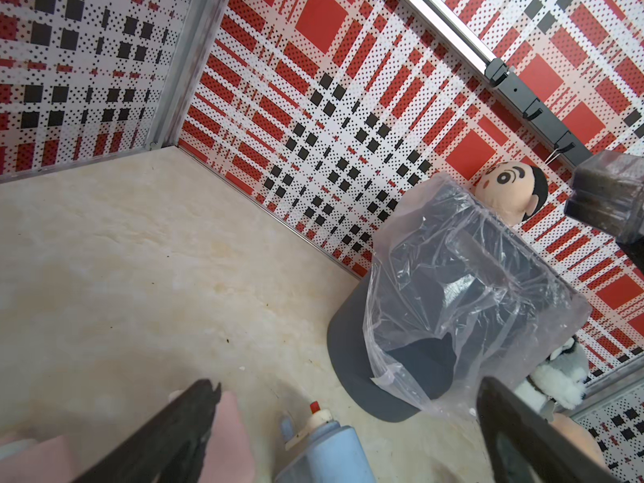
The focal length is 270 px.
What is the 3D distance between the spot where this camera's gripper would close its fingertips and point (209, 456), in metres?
0.15

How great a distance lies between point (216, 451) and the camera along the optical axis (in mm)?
194

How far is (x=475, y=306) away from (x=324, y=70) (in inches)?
18.28

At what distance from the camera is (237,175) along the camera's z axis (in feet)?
2.09

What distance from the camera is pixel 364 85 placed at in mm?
506

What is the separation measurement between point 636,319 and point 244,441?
0.91 m

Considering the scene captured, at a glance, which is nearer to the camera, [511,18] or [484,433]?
[484,433]

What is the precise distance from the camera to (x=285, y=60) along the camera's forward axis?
0.51m

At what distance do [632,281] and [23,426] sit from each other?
3.239 feet

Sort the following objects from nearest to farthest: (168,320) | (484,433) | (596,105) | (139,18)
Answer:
(484,433), (168,320), (139,18), (596,105)

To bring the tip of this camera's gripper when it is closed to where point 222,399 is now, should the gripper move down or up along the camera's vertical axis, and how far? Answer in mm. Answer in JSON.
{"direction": "down", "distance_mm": 65}

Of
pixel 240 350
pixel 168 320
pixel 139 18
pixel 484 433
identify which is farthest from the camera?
pixel 139 18

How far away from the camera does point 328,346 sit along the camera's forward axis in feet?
1.40

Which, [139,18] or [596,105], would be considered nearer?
[139,18]

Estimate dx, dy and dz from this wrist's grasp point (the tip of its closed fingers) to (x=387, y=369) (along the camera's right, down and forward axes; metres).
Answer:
(0.069, 0.091, 0.221)

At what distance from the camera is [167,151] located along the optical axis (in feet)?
1.81

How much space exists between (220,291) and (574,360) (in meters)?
0.61

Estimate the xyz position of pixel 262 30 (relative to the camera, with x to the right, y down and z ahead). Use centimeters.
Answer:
(-10.6, -35.7, 49.8)

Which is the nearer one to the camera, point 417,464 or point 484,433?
point 484,433

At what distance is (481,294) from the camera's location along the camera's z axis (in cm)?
25.4

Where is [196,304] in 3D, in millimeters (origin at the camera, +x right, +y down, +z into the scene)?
(-156, 74, 356)

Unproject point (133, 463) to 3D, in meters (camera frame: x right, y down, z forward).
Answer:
(-0.043, 0.048, 0.067)

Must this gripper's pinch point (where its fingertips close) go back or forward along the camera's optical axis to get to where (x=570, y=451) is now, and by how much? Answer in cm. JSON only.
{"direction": "back", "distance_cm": 3.7}

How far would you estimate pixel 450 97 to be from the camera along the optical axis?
485mm

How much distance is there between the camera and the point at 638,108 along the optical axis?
430 mm

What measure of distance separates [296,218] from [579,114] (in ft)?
1.94

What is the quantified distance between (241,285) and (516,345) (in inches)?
13.95
